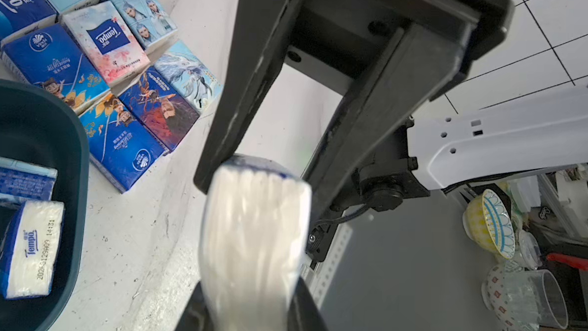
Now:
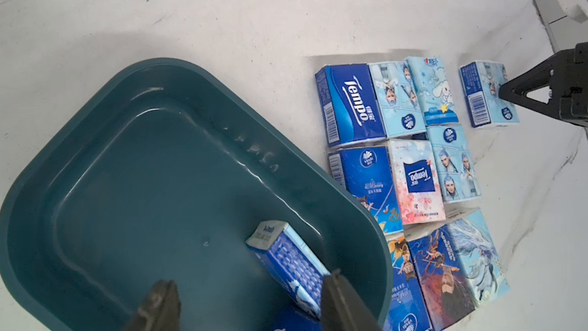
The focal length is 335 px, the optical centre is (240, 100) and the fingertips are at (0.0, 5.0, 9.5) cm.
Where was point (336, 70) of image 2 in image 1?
out of view
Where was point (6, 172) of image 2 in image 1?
out of view
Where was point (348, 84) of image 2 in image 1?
out of view
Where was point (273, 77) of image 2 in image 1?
out of view
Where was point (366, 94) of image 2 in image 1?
out of view
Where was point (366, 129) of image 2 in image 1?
[26, 13]
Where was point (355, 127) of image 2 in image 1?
[9, 16]
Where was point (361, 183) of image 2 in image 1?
[43, 67]
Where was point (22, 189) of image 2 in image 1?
out of view
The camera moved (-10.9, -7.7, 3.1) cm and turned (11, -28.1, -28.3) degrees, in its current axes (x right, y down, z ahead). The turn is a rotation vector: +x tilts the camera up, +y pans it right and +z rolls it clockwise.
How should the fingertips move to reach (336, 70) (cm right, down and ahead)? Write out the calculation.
In image 1: out of view, so can't triangulate
Estimated depth ≈ 32.3 cm
Right of the camera = (x - centre x) · depth / focal length = (336 - 240) · 32.3 / 335 = 9.3 cm
Down from the camera = (y - centre y) · depth / focal length = (70 - 100) · 32.3 / 335 = -2.9 cm
Offset = (right, down, depth) - fingertips = (9.3, -2.9, 32.3) - (0.0, 5.0, 9.5) = (9.3, -7.9, 22.8) cm
Would the fingertips close on that exact spot? no
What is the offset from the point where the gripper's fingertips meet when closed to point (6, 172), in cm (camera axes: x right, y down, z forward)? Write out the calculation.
In image 1: out of view, so can't triangulate
Estimated depth ≈ 23.7 cm
Right of the camera ≈ -16.6 cm
Down from the camera ≈ 4.7 cm
Offset = (right, down, depth) - fingertips = (-16.6, 4.7, 23.7) - (0.0, 5.0, 9.5) = (-16.6, -0.3, 14.2) cm
Would the fingertips close on that exact spot? no
